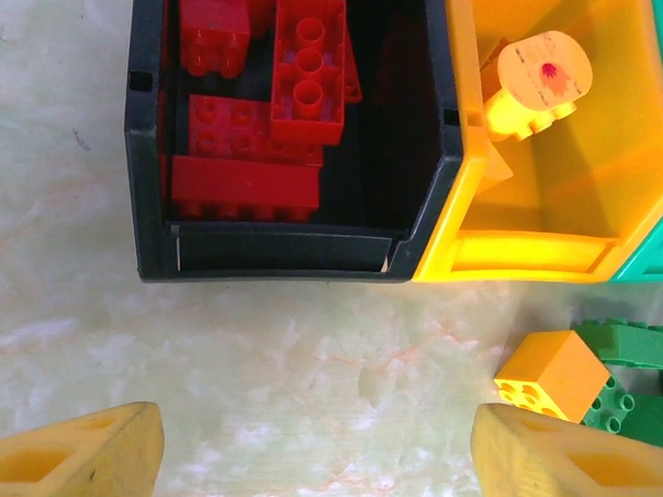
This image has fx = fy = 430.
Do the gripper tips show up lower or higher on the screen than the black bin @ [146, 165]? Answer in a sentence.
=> In the photo, the gripper tips appear lower than the black bin @ [146, 165].
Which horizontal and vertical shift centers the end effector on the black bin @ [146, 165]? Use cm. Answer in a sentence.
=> Correction is 5.7 cm to the left and 3.2 cm up.
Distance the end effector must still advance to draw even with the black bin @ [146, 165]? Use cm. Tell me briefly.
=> 6.9 cm more.
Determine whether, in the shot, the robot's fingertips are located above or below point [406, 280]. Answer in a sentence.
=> In the shot, the robot's fingertips are below point [406, 280].
